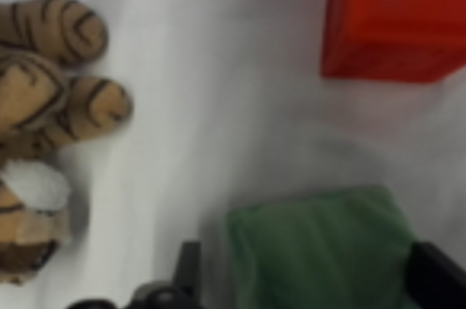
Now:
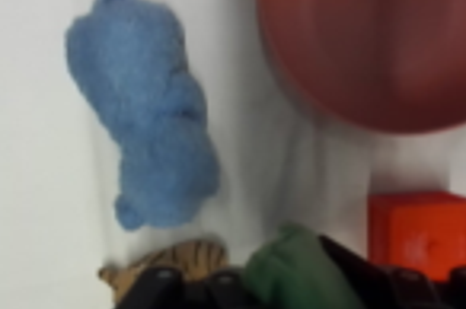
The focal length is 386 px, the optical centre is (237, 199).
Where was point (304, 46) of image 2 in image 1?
out of view
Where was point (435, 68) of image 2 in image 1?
out of view
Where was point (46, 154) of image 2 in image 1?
out of view
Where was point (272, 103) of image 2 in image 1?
out of view
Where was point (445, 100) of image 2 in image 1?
out of view
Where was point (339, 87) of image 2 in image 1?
out of view
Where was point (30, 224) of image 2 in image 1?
out of view
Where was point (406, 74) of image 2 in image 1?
out of view
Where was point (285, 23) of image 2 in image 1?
out of view
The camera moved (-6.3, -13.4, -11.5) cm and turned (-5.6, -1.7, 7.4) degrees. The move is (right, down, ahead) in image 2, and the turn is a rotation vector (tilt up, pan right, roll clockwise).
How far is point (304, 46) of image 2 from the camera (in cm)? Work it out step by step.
Same point in image 1: out of view, so can't triangulate
Depth by eye ≈ 26.6 cm
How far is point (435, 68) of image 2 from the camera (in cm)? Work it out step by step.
Same point in image 1: out of view, so can't triangulate
Depth by eye ≈ 26.4 cm
